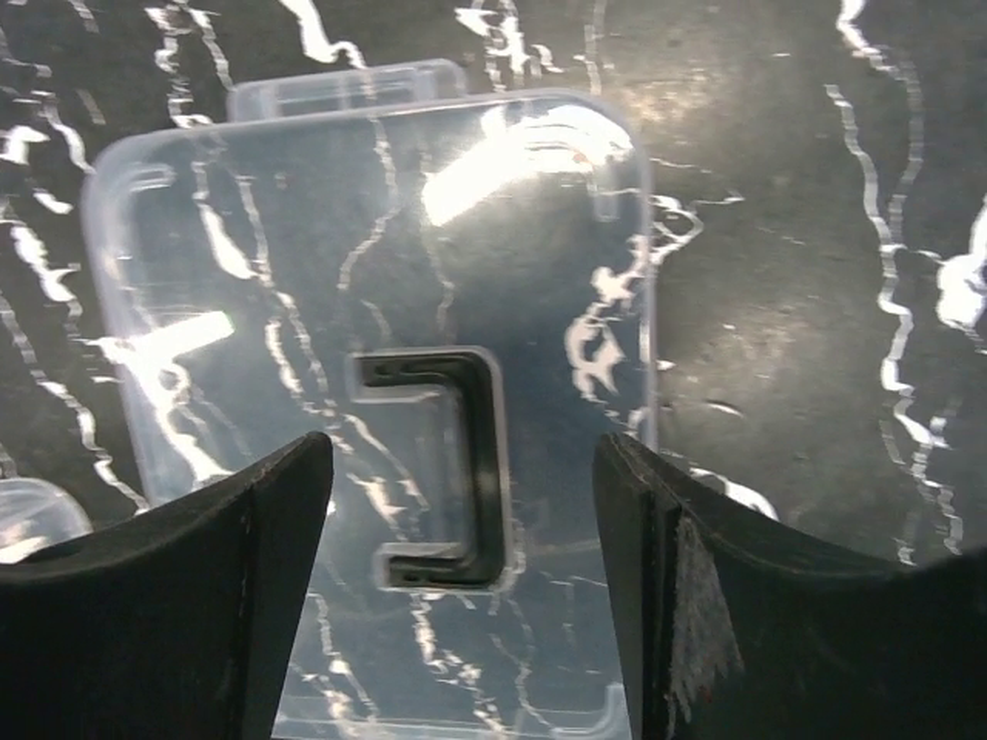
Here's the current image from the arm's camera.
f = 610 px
Prompt: Is the gripper positioned left of the lid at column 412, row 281?
Response: no

Prompt: To head to the dark handle, should the lid move down or up in the image?
Response: down

